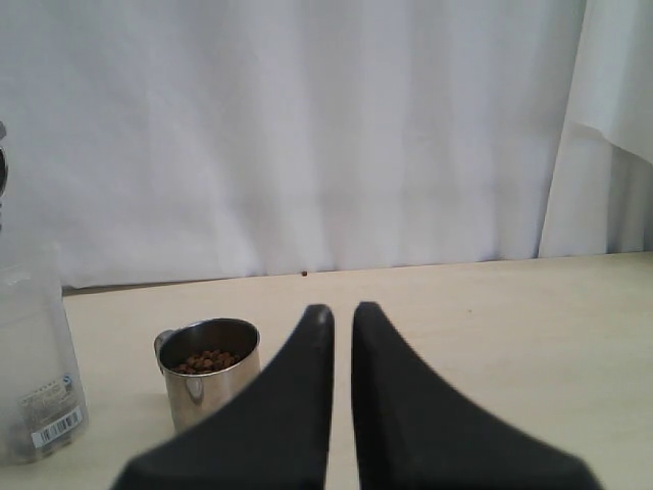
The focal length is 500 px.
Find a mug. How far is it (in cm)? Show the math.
Position in the image: (196, 395)
Edge pixels: (165, 383), (259, 358)
Span in pixels = sqrt((259 - 165)^2 + (383 - 358)^2) = 97 px
Actual span: about 7.5 cm
Depth = focal length * actual span / span in pixels = 500 * 7.5 / 97 = 38.7 cm
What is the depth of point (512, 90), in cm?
66.9
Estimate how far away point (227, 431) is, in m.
0.063
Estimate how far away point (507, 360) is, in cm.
51.3
